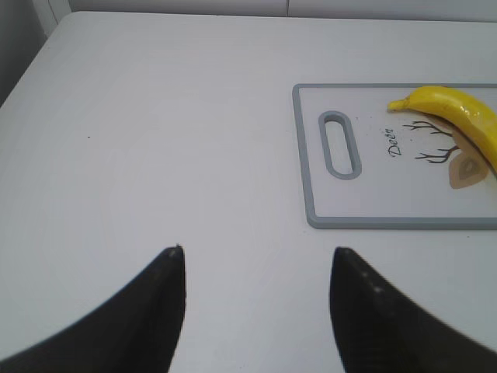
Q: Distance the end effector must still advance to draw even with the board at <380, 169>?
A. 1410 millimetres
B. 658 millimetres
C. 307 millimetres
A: C. 307 millimetres
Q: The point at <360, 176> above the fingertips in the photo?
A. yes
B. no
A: A. yes
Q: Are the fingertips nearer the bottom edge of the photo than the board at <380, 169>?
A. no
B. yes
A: B. yes
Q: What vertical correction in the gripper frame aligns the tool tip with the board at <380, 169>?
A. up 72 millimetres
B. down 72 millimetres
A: B. down 72 millimetres
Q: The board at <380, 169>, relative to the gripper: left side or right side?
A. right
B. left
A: A. right
